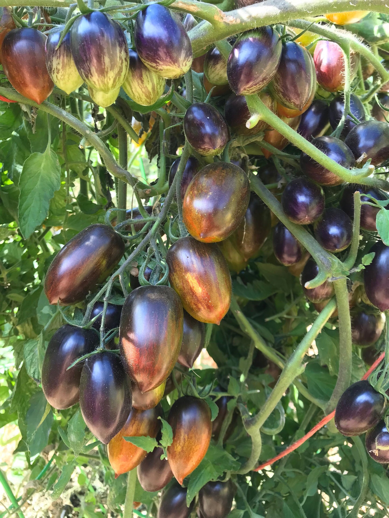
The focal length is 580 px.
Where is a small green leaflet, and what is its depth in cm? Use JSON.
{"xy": [37, 188], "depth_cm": 33.9}
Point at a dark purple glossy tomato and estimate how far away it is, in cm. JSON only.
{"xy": [151, 334], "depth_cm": 27.3}
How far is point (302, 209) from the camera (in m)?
0.321
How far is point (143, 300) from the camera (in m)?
0.276
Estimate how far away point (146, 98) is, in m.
0.284
